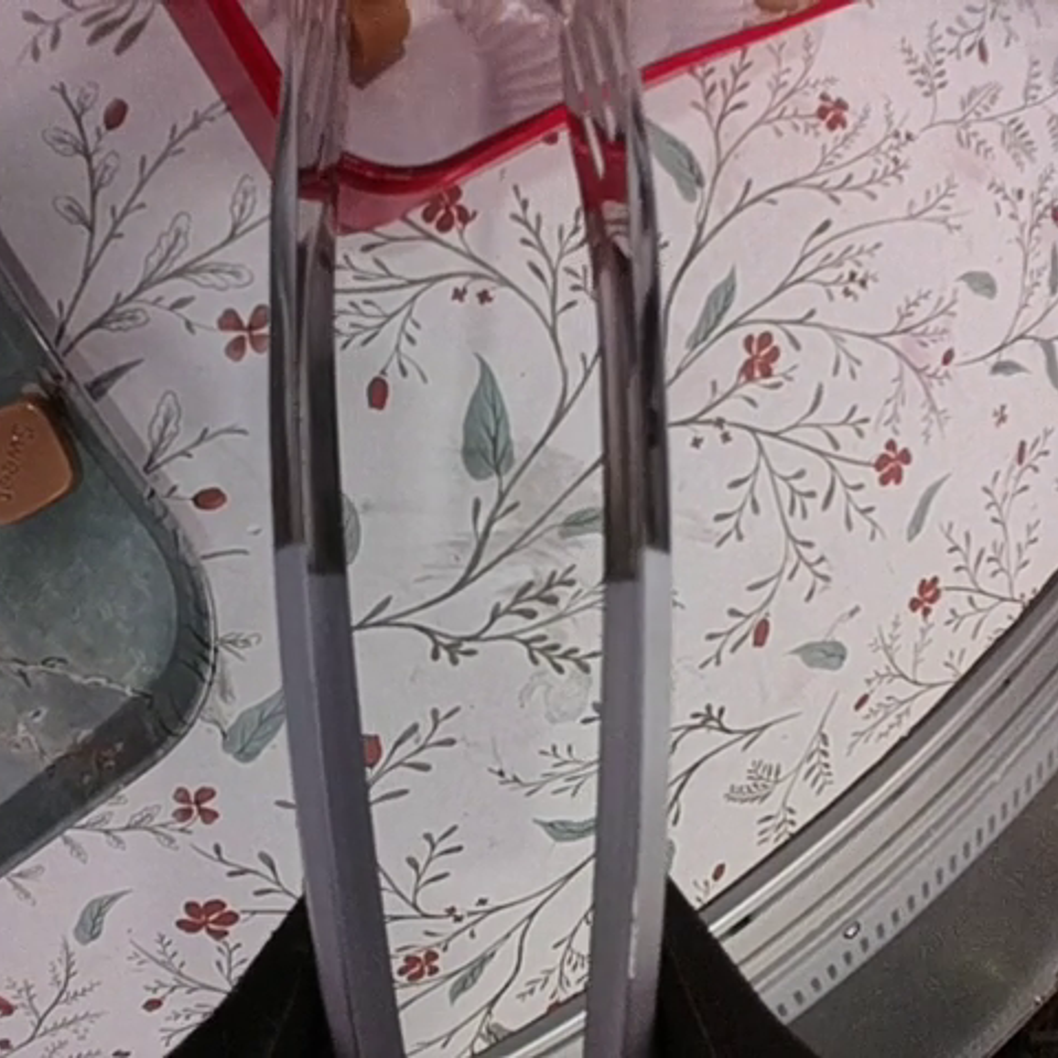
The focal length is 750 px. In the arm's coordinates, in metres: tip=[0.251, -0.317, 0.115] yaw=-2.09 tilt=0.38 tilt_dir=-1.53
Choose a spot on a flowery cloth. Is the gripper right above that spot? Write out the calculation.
Flowery cloth: pixel (849, 441)
Spot straight below the gripper: (359, 618)
Error right in the image ≈ 0.162 m
Error up in the image ≈ 0.041 m
Image right, in the arm's axes = (cos(yaw), sin(yaw)) = (cos(-2.09), sin(-2.09)) = (-0.496, -0.868)
Image up, in the arm's axes = (-sin(yaw), cos(yaw)) = (0.868, -0.496)
Move = error right · image right + error up · image up = 0.162 · (-0.496, -0.868) + 0.041 · (0.868, -0.496) = (-0.045, -0.161) m
Goal = tip + move = (0.251, -0.317) + (-0.045, -0.161) = (0.206, -0.478) m
Length of the move = √((-0.045)² + (-0.161)²) = 0.167 m
Lined up (within 0.02 m)? 0.167 ≥ 0.02, so no
